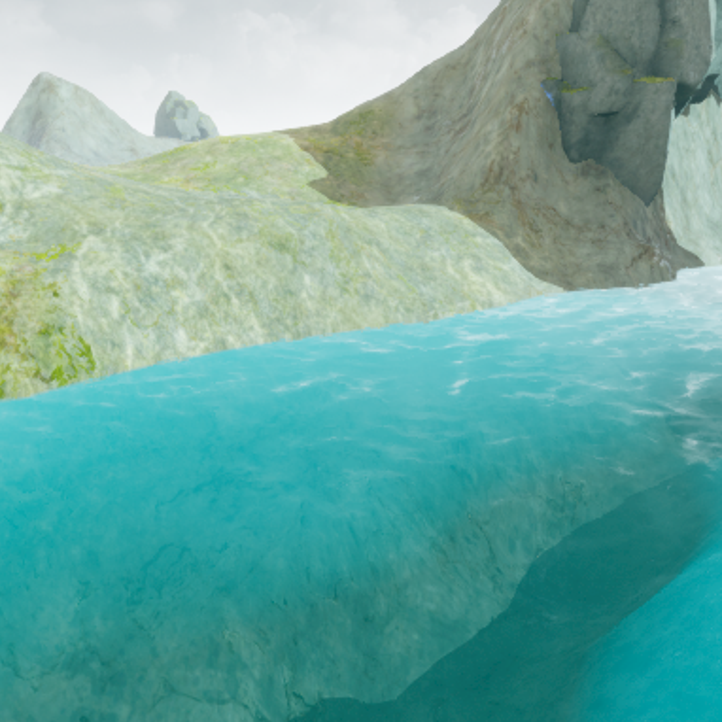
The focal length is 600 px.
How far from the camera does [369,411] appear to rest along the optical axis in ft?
58.5

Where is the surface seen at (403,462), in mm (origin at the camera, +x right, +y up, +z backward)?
(1171, -2854, -16476)

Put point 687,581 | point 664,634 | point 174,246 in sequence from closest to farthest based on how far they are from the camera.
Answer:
point 664,634, point 687,581, point 174,246

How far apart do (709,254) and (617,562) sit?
68.3ft

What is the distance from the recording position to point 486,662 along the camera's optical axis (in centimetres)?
1375

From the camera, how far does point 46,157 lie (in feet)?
72.3

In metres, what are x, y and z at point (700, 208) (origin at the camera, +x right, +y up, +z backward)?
(17.82, 7.77, -33.29)

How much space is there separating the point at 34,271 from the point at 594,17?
26.3 metres

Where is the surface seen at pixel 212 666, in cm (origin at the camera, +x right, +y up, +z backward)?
(-316, -653, -1217)

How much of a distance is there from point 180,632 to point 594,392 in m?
15.9

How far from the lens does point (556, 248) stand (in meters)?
27.8

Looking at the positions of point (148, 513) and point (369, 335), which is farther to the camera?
point (369, 335)

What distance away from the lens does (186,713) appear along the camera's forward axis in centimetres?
1155

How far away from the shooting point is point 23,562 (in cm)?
1228

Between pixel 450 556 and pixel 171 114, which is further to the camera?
pixel 171 114

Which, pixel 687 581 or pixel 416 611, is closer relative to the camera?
pixel 687 581

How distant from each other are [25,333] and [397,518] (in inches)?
415

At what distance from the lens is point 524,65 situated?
31560 millimetres

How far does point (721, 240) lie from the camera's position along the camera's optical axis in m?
33.1

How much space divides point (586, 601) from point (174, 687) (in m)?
11.4

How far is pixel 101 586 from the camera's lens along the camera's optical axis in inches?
498

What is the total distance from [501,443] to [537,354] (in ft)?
14.6

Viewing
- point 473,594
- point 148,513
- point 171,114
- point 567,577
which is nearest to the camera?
point 148,513
